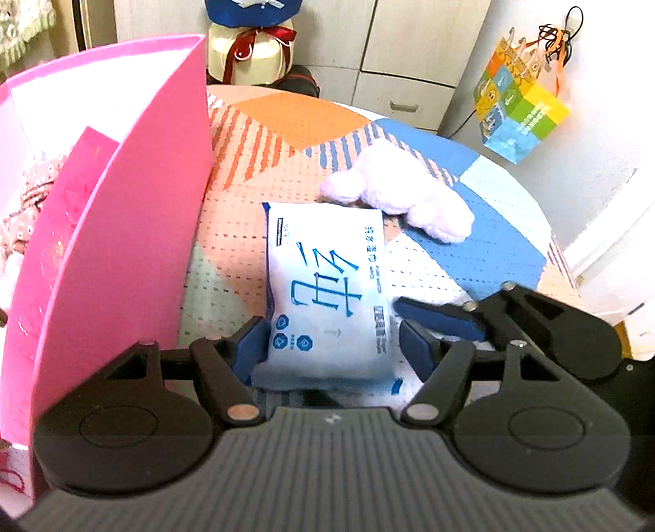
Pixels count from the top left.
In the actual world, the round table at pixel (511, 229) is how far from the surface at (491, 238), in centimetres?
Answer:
It comes to 4.1cm.
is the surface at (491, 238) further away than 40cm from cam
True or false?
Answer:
False.
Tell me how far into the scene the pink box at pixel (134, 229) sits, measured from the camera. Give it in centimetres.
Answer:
Close to 9.8cm.
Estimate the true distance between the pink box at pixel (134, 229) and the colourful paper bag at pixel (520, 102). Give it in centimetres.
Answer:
Straight line: 63.6cm.
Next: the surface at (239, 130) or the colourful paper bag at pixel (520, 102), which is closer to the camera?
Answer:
The surface at (239, 130) is closer.
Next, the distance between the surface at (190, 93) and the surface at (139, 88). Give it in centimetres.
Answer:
~6.1cm
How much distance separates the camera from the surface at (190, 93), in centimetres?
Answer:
Maybe 14.4cm.
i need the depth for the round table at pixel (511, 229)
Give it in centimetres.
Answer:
Somewhere near 26.5cm.
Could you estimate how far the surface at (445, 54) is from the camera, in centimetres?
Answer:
It's about 74.8cm away.
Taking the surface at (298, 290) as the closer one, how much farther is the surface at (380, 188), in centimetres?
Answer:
Around 4.5cm deeper.
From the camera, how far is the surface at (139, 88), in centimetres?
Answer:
Its depth is about 16.0cm.
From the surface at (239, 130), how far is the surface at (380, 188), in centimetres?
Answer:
approx 15.7cm
